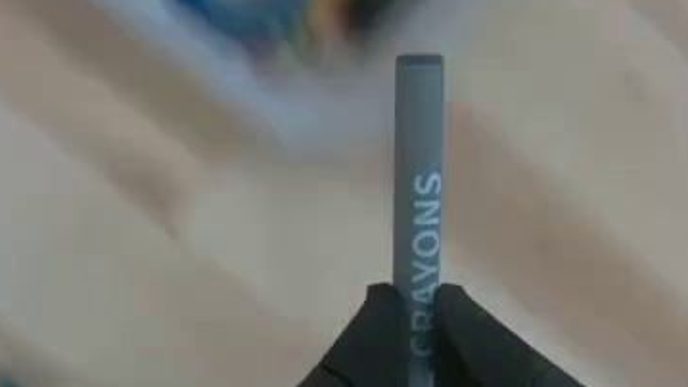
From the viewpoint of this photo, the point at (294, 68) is 18 centimetres away.
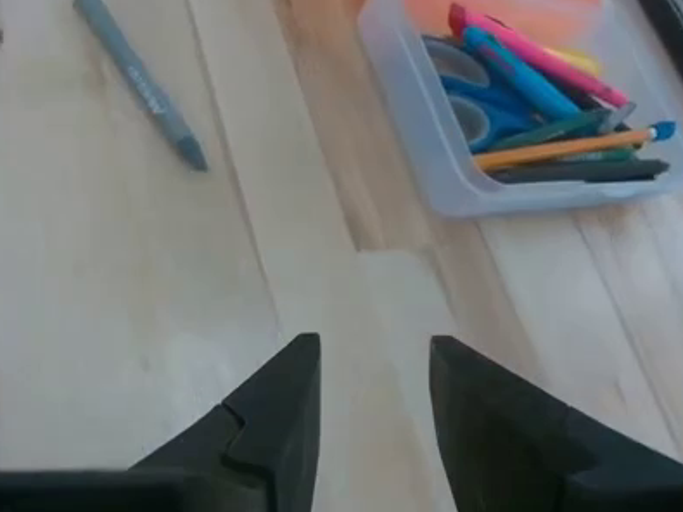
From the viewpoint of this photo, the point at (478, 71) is 31 centimetres away.
